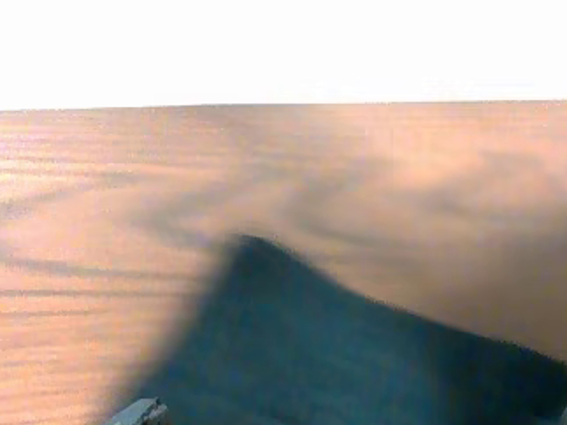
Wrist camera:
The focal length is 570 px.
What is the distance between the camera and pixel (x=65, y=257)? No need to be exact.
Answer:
Somewhere near 38 cm.
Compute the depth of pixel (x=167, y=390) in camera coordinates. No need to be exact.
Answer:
Around 34 cm.
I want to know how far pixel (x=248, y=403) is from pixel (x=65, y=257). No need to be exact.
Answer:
Estimated: 15 cm.
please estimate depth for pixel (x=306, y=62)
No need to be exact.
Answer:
I'd say 43 cm.
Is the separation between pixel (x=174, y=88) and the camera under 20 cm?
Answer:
no
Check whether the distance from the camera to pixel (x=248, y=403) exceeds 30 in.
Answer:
no
